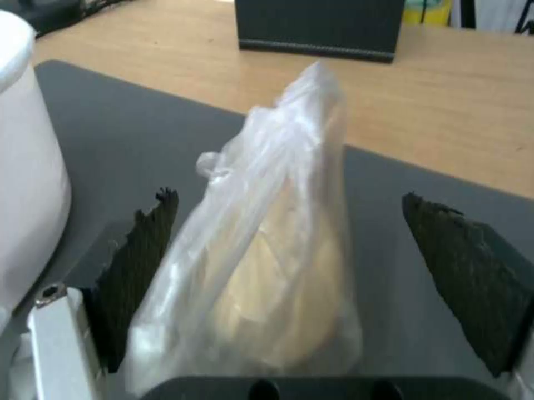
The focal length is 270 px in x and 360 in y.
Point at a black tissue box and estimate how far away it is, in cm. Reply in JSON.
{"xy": [340, 28], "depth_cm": 32.6}
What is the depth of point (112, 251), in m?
0.082
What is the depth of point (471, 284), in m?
0.086
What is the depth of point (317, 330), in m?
0.139
